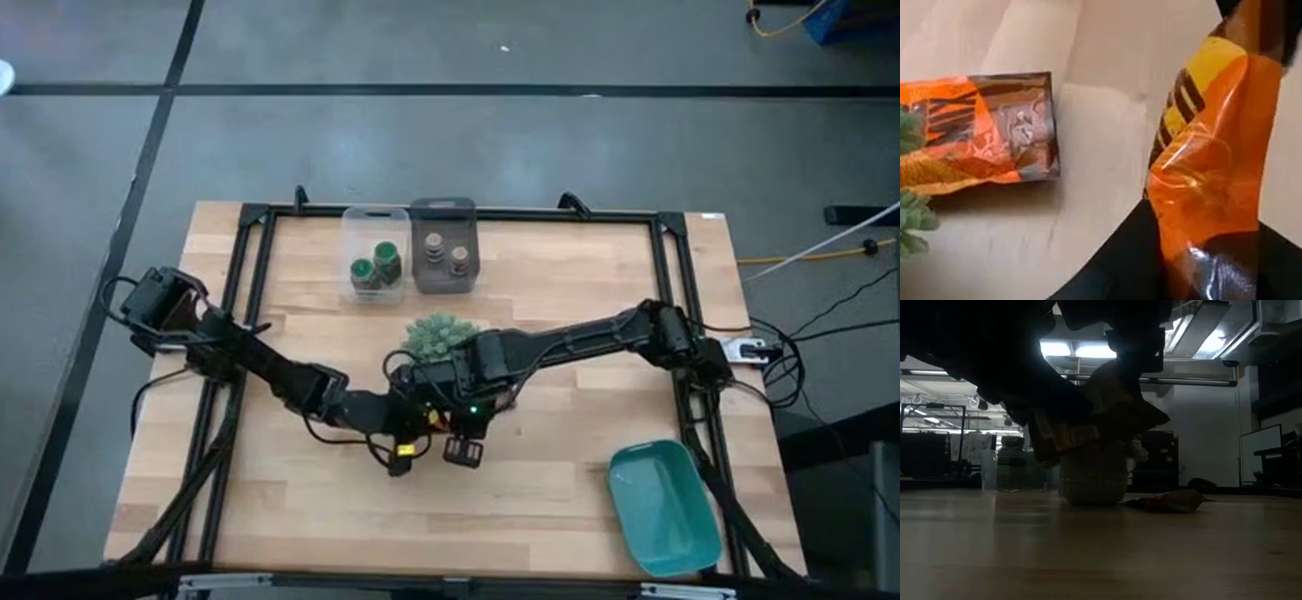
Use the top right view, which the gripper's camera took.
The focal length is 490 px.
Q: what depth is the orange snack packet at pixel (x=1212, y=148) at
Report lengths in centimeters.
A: 7.6 cm
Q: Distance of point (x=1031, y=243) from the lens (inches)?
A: 8.2 in
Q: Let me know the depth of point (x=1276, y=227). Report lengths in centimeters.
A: 22.0 cm
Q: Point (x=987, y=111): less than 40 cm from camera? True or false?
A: true
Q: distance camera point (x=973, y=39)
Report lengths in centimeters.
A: 29.3 cm
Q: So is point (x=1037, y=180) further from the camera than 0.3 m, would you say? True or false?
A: false
